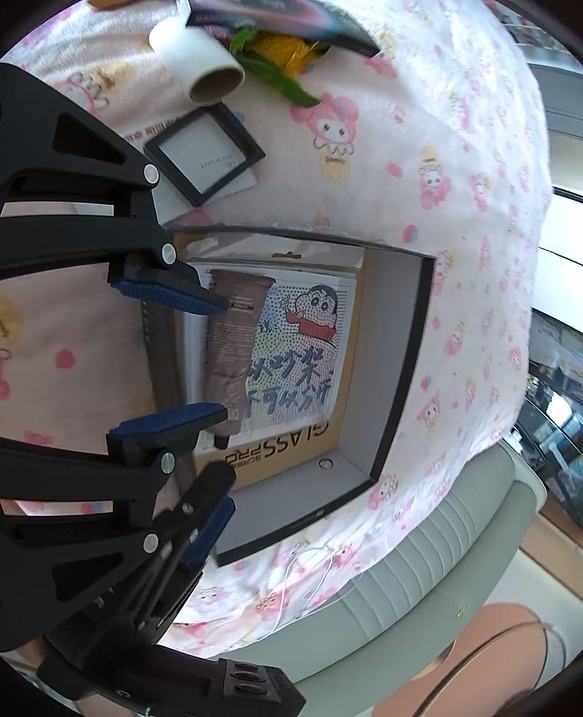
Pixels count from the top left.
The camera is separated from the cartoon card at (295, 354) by 25.3 centimeters.
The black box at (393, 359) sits 28.6 centimeters from the camera.
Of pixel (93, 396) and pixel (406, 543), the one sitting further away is pixel (406, 543).
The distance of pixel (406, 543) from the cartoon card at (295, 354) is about 70.5 centimeters.
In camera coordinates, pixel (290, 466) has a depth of 34.6 centimeters.
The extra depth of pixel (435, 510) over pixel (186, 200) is 50.8 centimeters.
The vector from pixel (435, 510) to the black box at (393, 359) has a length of 71.2 centimeters.
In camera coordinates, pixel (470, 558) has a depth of 58.5 centimeters.
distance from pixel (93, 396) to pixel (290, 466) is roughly 25.5 centimeters
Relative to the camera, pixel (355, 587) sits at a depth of 49.2 centimeters.
